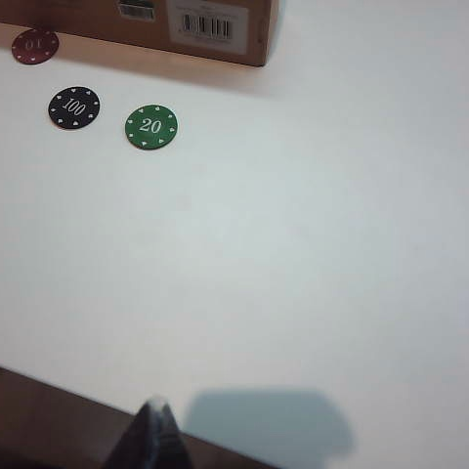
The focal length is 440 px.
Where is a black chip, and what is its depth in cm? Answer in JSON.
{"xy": [74, 107], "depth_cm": 33.7}
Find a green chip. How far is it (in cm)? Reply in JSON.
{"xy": [151, 127], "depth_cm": 32.5}
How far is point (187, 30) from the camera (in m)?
0.333
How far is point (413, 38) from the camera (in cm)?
34.7
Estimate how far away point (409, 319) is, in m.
0.258
